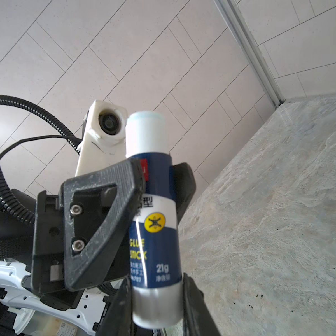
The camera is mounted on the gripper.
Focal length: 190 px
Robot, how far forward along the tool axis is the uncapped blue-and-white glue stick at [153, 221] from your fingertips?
0.6 centimeters

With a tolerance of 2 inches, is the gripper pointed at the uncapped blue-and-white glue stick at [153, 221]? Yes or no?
yes

